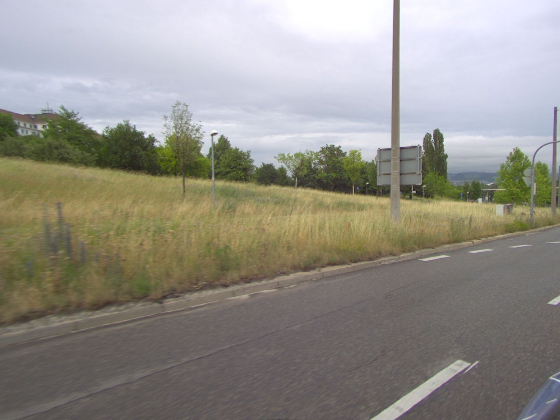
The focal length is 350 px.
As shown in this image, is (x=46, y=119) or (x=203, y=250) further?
(x=46, y=119)

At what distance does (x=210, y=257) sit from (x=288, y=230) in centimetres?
330

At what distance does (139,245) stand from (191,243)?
0.93 m

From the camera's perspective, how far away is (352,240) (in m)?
9.56

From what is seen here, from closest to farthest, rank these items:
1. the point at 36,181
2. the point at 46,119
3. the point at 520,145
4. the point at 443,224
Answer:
the point at 443,224
the point at 36,181
the point at 520,145
the point at 46,119

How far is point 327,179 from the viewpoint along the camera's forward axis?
7750 centimetres

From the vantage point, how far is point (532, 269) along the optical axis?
8116 millimetres

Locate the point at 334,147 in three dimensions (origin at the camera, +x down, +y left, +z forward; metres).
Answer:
(-13.41, -12.18, 77.64)

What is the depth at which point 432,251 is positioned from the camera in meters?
10.9

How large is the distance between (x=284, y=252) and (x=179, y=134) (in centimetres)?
1446

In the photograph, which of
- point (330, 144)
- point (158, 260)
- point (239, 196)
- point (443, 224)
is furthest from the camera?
point (330, 144)

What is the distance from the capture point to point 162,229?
26.7 feet

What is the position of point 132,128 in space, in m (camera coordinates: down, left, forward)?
(-12.13, 22.83, 53.91)

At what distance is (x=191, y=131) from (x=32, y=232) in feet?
43.7

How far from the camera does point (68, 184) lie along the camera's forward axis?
18413mm

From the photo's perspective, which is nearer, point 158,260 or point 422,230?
point 158,260

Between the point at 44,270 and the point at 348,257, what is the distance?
19.9 ft

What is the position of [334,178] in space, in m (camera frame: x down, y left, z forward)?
(-6.79, -12.20, 78.39)

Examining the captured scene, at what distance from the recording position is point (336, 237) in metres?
9.76

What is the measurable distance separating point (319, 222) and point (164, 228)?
17.8 feet

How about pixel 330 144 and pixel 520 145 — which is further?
pixel 330 144

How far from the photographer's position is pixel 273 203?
23239mm

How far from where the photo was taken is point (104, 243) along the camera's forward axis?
6.40 meters
